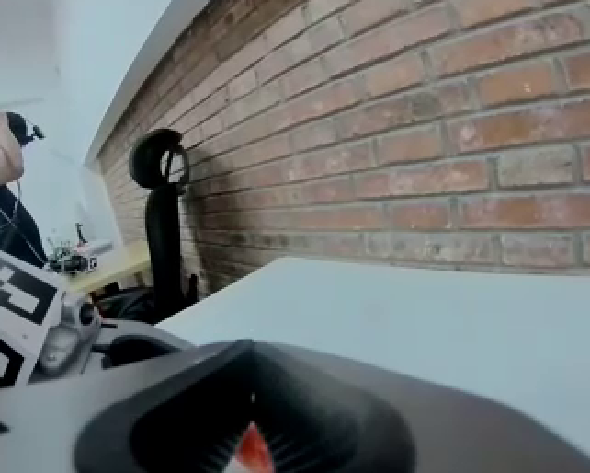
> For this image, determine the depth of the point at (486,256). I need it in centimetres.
Around 38.8 cm.
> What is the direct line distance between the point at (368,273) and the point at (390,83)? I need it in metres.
My estimate is 0.323 m.
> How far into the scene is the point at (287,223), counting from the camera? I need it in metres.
That's 0.643 m.
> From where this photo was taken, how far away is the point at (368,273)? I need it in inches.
Close to 19.9 in.
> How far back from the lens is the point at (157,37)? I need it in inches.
Its depth is about 22.3 in.
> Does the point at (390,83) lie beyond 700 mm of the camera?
No.
